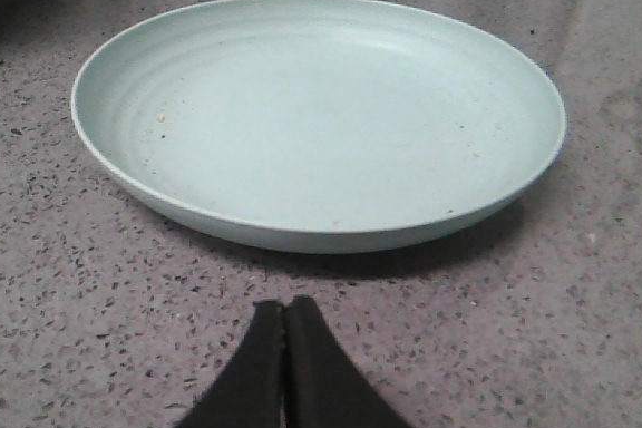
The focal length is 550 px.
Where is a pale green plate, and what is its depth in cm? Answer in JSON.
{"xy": [308, 124], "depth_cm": 25.2}
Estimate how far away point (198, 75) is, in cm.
28.4
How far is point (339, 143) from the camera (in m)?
0.24
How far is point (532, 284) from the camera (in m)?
0.18
